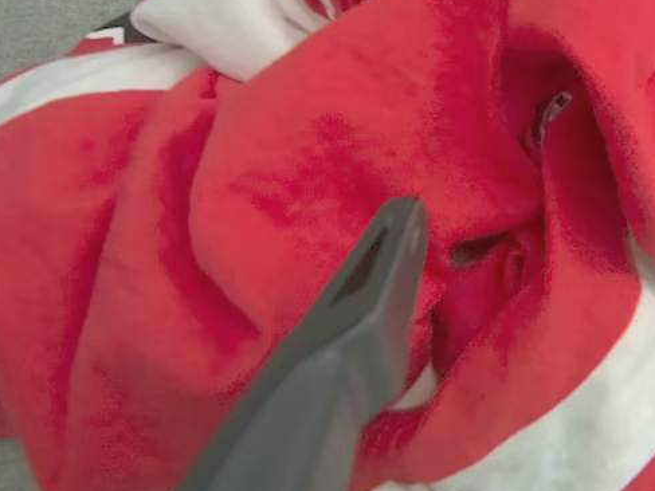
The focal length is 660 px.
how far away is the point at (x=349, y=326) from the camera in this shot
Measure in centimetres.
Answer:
roughly 8.7 cm
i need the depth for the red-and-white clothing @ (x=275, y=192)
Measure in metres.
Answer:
roughly 0.120 m
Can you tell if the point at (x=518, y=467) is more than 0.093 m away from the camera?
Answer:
yes
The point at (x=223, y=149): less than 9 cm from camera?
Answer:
no
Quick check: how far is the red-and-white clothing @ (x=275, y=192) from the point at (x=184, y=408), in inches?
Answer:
roughly 1.5 in
